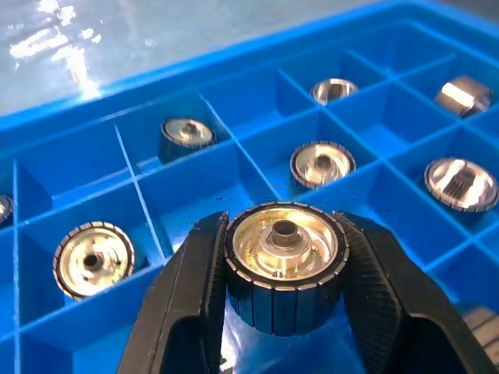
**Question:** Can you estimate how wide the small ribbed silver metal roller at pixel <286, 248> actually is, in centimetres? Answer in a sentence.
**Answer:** From the image, the width of the small ribbed silver metal roller at pixel <286, 248> is estimated at 2.8 cm.

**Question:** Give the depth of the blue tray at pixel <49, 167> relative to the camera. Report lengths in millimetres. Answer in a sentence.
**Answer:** The z-distance from the camera to the blue tray at pixel <49, 167> is 170 mm.

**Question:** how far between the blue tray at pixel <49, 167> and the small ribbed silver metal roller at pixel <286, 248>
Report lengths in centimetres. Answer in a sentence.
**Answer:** Measured in 3D, the distance from the blue tray at pixel <49, 167> to the small ribbed silver metal roller at pixel <286, 248> is 15.2 cm.

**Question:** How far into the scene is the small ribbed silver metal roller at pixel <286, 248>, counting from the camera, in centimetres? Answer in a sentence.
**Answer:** The small ribbed silver metal roller at pixel <286, 248> appears at a camera distance of 8.0 cm.

